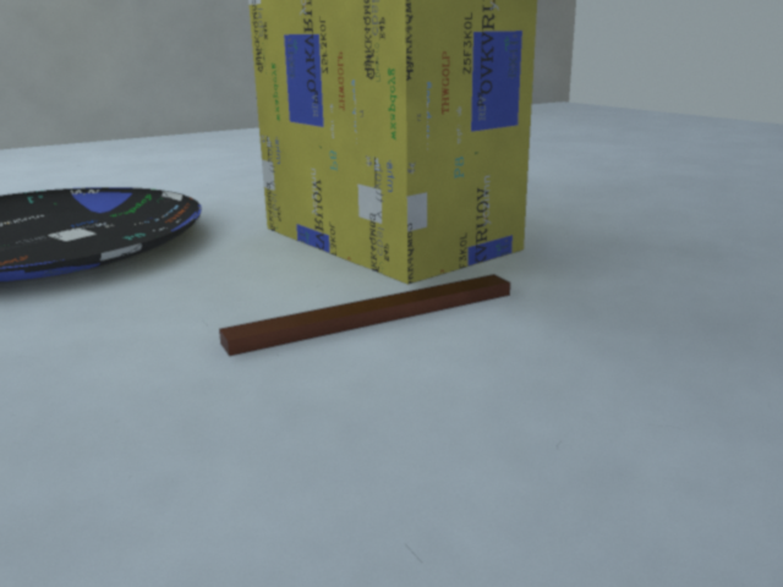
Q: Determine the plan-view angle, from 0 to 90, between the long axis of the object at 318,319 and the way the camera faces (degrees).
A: 63
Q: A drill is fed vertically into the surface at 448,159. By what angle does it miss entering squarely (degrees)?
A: 90
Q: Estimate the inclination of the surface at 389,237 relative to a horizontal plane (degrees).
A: 90
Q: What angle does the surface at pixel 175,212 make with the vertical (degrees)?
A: 64
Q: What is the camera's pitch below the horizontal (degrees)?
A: 21
